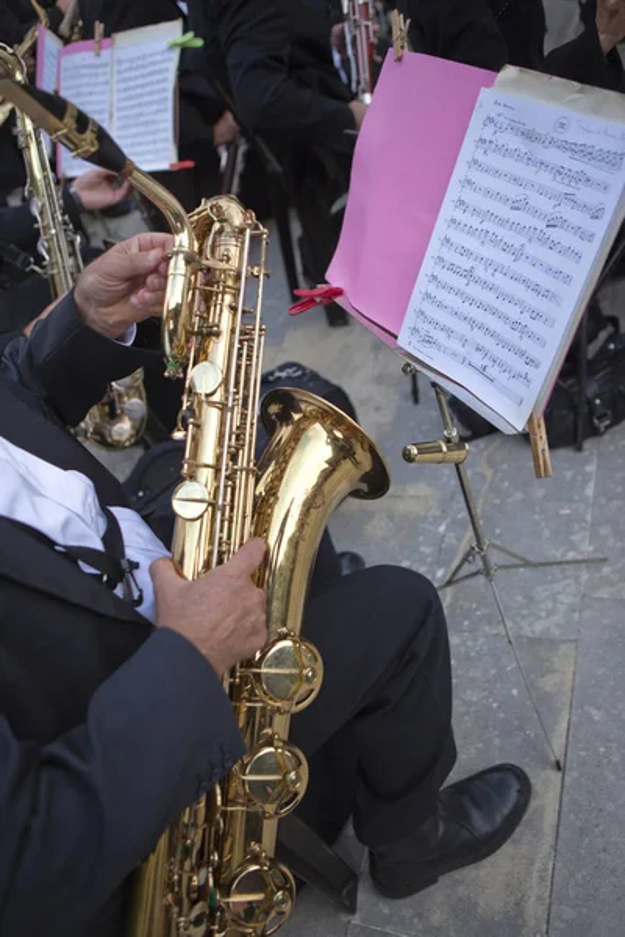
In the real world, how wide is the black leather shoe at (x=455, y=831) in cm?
about 11 cm
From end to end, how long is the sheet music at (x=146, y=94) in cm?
about 31 cm
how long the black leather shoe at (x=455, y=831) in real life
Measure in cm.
about 27 cm
